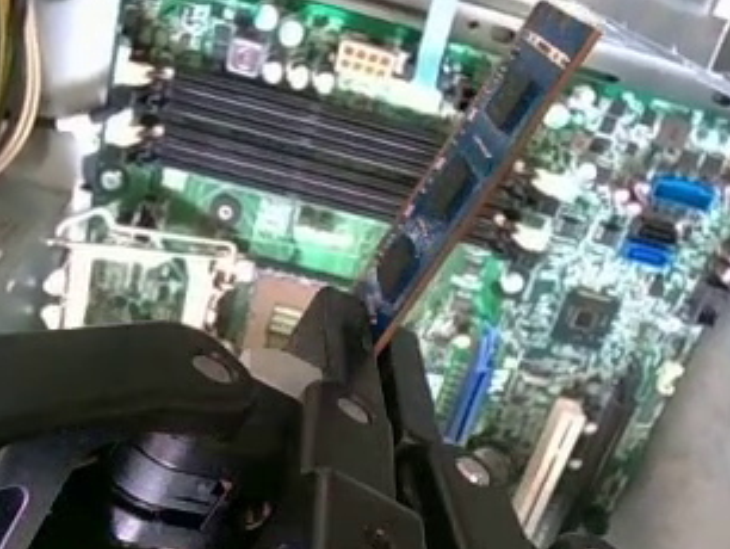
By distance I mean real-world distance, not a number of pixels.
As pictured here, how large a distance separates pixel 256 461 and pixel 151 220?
25.3 centimetres

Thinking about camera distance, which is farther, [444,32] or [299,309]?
[299,309]

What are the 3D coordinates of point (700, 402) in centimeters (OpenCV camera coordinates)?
(13.2, 5.1, 37.5)

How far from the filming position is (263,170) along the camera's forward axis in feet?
1.140

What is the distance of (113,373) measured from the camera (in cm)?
9.8

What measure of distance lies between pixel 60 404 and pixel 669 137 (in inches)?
11.83

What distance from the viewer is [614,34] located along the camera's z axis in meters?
0.328

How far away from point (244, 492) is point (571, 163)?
26.6cm

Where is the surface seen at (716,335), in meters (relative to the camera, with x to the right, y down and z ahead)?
(0.137, 0.024, 0.374)

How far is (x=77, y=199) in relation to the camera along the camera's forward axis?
357 millimetres

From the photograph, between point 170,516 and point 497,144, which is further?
point 497,144

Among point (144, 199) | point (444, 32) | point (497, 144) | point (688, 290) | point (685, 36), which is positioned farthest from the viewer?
point (688, 290)

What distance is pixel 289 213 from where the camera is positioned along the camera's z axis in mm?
359

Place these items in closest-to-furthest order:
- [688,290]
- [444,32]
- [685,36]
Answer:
1. [685,36]
2. [444,32]
3. [688,290]

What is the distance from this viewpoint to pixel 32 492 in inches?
3.58

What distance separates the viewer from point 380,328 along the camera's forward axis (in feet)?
0.491

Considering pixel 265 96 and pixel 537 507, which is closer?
pixel 265 96

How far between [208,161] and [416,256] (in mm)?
204

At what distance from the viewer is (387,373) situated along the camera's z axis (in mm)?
143

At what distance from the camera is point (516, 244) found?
34.8 cm

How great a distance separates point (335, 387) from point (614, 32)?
22.6cm

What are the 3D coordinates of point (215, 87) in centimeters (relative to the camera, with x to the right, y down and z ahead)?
(-5.2, -6.5, 33.6)

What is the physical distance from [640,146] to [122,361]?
0.286 meters
